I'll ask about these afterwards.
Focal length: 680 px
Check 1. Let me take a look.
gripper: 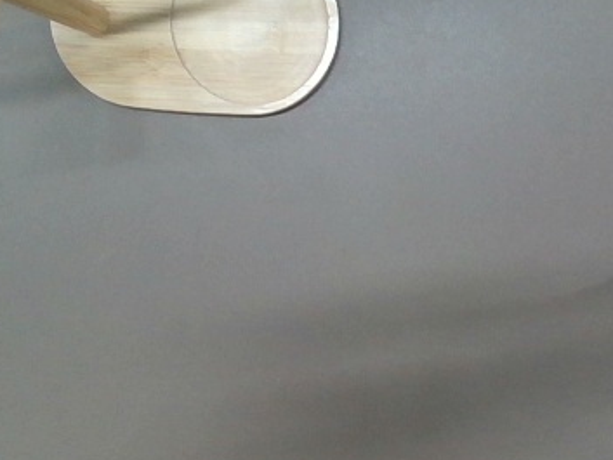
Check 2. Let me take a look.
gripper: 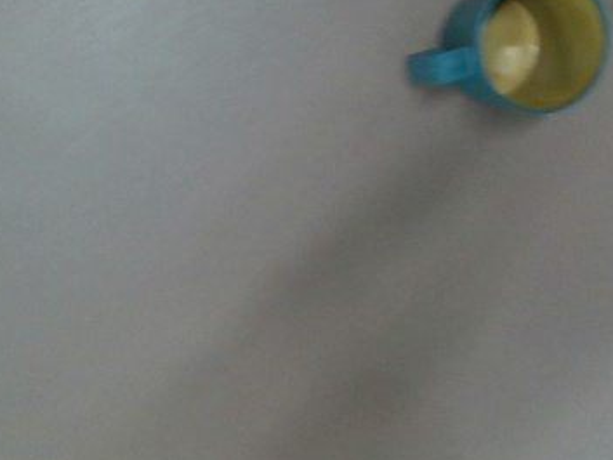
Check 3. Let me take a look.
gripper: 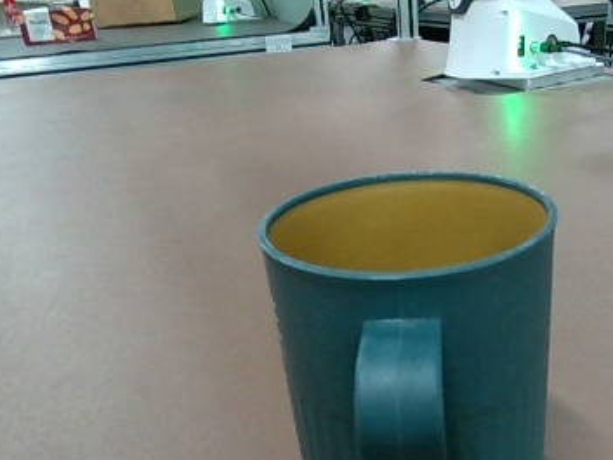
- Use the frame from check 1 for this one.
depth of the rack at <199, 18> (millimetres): 536
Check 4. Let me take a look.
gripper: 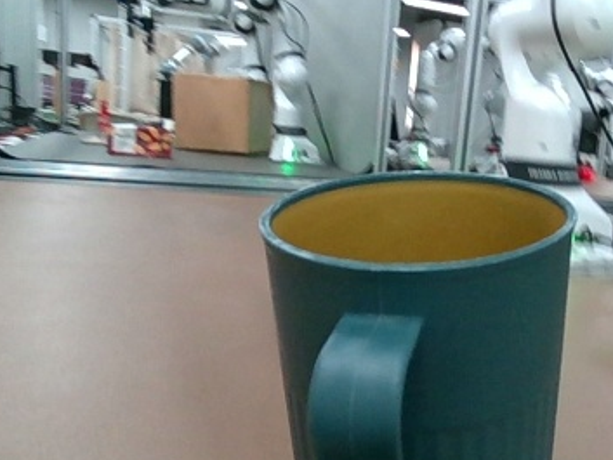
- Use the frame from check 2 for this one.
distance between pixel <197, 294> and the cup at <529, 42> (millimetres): 295
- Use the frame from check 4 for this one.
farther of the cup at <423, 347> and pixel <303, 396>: pixel <303, 396>
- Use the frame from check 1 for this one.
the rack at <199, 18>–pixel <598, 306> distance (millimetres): 388
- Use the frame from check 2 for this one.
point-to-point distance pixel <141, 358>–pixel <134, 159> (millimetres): 143
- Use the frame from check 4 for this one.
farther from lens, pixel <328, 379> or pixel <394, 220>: pixel <394, 220>
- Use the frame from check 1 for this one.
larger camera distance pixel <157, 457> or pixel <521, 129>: pixel <157, 457>
